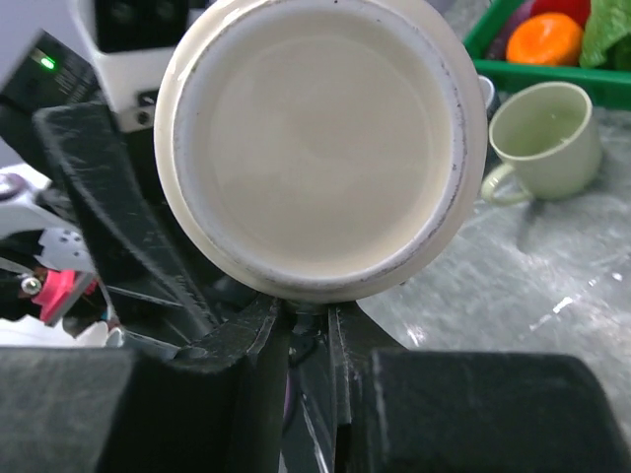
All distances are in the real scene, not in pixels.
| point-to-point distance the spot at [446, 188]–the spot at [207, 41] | 6 centimeters |
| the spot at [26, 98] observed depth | 19 centimeters |
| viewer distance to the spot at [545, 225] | 40 centimeters |
